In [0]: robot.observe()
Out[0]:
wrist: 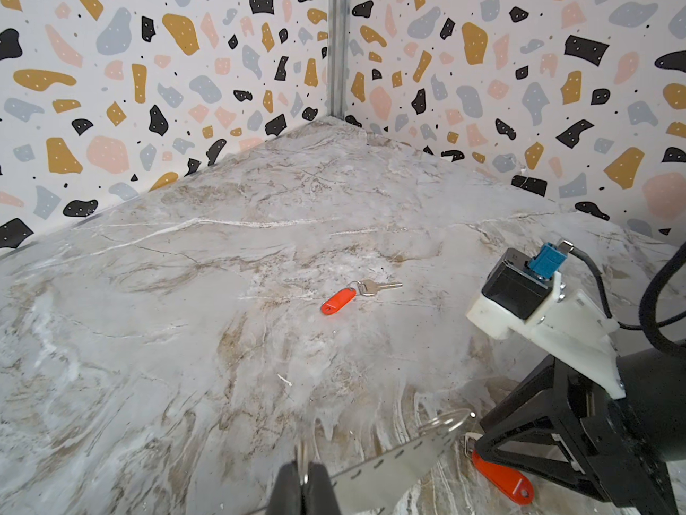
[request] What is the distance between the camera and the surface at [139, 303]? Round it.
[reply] The range from the camera to the surface at [139, 303] is 0.39 m.
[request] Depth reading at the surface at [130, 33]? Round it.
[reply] The depth of the surface at [130, 33] is 0.50 m.
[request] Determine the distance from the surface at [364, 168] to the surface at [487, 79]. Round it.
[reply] The Euclidean distance from the surface at [364, 168] to the surface at [487, 79] measures 0.24 m.
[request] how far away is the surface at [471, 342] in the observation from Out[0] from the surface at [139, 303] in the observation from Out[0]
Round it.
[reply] The surface at [139, 303] in the observation from Out[0] and the surface at [471, 342] in the observation from Out[0] are 0.37 m apart.
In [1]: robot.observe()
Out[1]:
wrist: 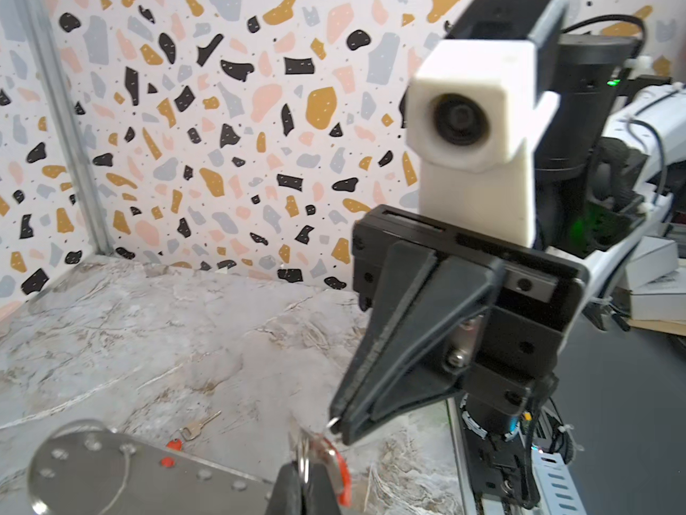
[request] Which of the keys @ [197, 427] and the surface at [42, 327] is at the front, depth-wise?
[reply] Between the keys @ [197, 427] and the surface at [42, 327], the lens is nearest to the keys @ [197, 427].
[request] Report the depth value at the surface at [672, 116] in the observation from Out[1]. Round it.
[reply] The surface at [672, 116] in the observation from Out[1] appears at a camera distance of 0.35 m.
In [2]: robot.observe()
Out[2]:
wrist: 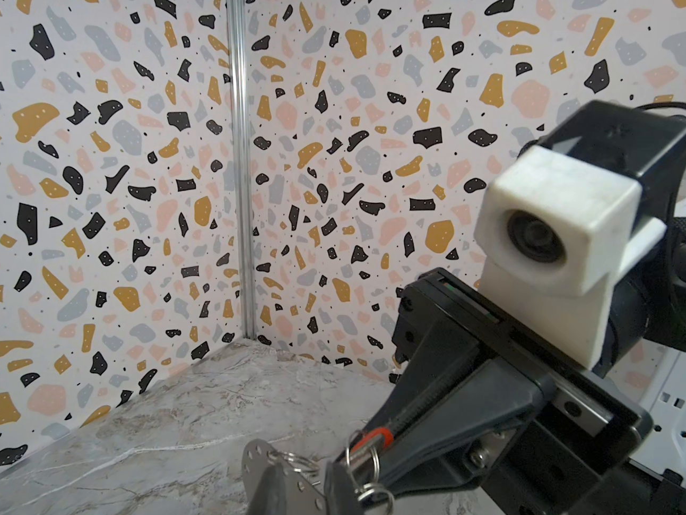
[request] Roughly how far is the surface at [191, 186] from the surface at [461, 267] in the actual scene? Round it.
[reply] The surface at [461, 267] lies at a distance from the surface at [191, 186] of about 0.61 m.
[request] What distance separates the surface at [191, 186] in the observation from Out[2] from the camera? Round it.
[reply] The depth of the surface at [191, 186] in the observation from Out[2] is 0.79 m.
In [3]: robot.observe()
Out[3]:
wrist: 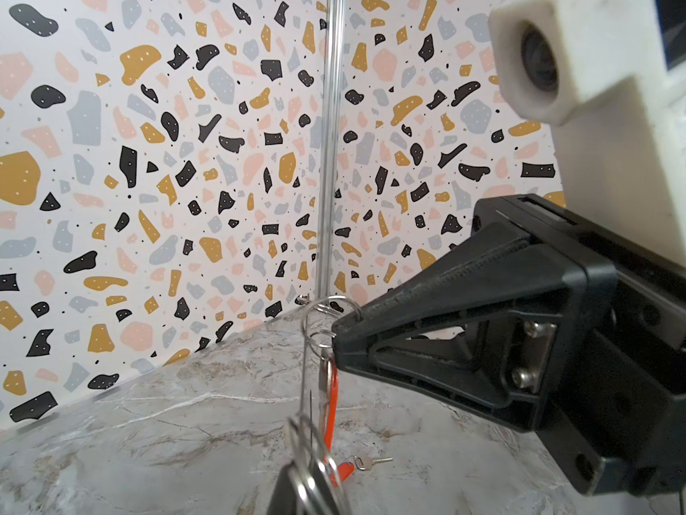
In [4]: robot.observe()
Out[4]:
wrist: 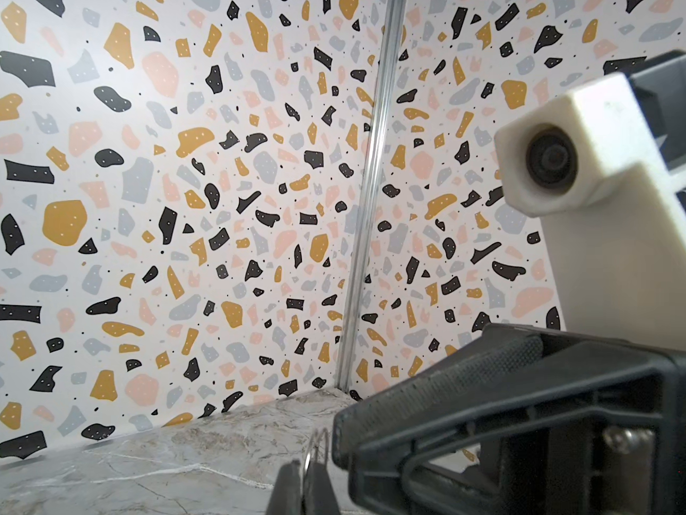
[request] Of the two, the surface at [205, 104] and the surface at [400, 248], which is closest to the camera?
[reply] For the surface at [205, 104] versus the surface at [400, 248], closer to the camera is the surface at [205, 104].
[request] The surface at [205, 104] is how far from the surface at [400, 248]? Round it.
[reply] The vector from the surface at [400, 248] to the surface at [205, 104] has a length of 0.51 m.
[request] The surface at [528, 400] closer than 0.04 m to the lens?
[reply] nope
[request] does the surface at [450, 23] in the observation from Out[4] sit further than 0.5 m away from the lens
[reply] yep
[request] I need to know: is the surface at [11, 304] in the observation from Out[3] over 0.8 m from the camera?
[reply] nope
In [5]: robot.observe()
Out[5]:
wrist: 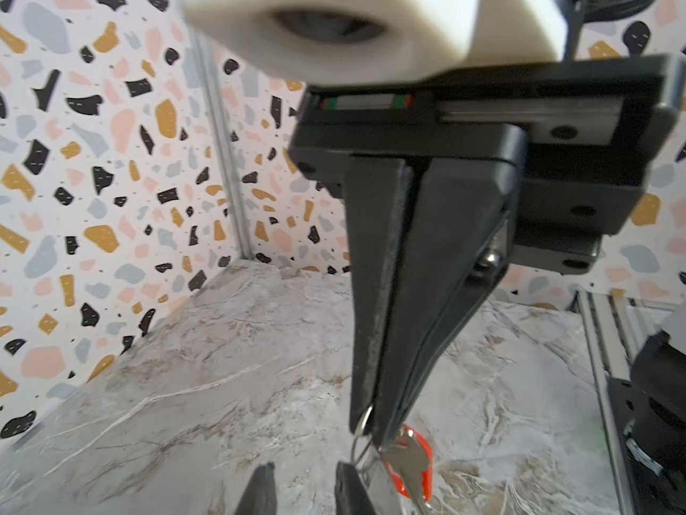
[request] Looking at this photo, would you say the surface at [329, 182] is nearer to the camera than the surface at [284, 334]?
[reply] yep
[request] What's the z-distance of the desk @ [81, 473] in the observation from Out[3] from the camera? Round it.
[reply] Along the camera's viewing axis, the desk @ [81, 473] in the observation from Out[3] is 0.40 m out.
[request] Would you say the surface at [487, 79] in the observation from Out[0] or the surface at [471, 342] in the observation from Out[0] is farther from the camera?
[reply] Ranking the surface at [487, 79] in the observation from Out[0] and the surface at [471, 342] in the observation from Out[0] by depth, the farther comes out as the surface at [487, 79] in the observation from Out[0].
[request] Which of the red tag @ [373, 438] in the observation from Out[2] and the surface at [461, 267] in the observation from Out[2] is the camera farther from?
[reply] Given the red tag @ [373, 438] in the observation from Out[2] and the surface at [461, 267] in the observation from Out[2], the farther one from the lens is the surface at [461, 267] in the observation from Out[2].
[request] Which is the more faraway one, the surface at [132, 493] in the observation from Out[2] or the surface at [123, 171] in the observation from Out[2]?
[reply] Ranking the surface at [132, 493] in the observation from Out[2] and the surface at [123, 171] in the observation from Out[2] by depth, the farther comes out as the surface at [123, 171] in the observation from Out[2].
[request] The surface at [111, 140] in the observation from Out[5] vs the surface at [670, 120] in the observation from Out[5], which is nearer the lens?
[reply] Of the surface at [111, 140] in the observation from Out[5] and the surface at [670, 120] in the observation from Out[5], the shallower in depth is the surface at [670, 120] in the observation from Out[5].
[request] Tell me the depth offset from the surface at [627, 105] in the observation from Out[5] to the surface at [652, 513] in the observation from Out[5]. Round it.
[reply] Relative to the surface at [627, 105] in the observation from Out[5], the surface at [652, 513] in the observation from Out[5] is further back by 0.27 m.
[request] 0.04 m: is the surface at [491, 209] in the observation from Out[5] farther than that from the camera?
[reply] yep
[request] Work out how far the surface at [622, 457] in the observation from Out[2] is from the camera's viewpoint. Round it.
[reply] The estimated depth of the surface at [622, 457] in the observation from Out[2] from the camera is 0.13 m.
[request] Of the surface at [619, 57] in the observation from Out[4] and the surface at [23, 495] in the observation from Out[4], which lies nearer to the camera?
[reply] Of the two, the surface at [619, 57] in the observation from Out[4] and the surface at [23, 495] in the observation from Out[4], the one nearest the camera is the surface at [23, 495] in the observation from Out[4].
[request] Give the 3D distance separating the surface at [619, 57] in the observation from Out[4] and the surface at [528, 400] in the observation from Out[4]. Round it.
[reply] The real-world distance between the surface at [619, 57] in the observation from Out[4] and the surface at [528, 400] in the observation from Out[4] is approximately 0.75 m.
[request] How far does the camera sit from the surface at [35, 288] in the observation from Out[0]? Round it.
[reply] By my estimate, the surface at [35, 288] in the observation from Out[0] is 0.40 m from the camera.
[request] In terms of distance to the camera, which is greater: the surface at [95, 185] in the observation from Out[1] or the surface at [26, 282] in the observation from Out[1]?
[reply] Depth comparison of the surface at [95, 185] in the observation from Out[1] and the surface at [26, 282] in the observation from Out[1]: the farther is the surface at [95, 185] in the observation from Out[1].
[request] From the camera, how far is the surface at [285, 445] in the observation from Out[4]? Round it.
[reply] Seen from the camera, the surface at [285, 445] in the observation from Out[4] lies at a depth of 0.61 m.
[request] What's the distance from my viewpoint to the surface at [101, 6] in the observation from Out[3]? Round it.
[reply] From where the picture was taken, the surface at [101, 6] in the observation from Out[3] is about 0.49 m away.
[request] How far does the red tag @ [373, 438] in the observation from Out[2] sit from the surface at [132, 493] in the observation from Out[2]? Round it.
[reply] The 3D distance between the surface at [132, 493] in the observation from Out[2] and the red tag @ [373, 438] in the observation from Out[2] comes to 0.51 m.
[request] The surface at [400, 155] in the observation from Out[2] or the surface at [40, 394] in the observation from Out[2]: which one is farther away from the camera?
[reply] Of the two, the surface at [400, 155] in the observation from Out[2] and the surface at [40, 394] in the observation from Out[2], the farther is the surface at [400, 155] in the observation from Out[2].
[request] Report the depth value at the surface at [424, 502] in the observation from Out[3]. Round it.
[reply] The camera is separated from the surface at [424, 502] in the observation from Out[3] by 0.43 m.
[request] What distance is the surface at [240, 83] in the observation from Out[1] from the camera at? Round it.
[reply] From where the picture was taken, the surface at [240, 83] in the observation from Out[1] is about 0.64 m away.
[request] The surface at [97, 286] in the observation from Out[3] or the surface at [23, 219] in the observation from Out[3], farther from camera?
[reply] Of the two, the surface at [97, 286] in the observation from Out[3] and the surface at [23, 219] in the observation from Out[3], the farther is the surface at [97, 286] in the observation from Out[3].
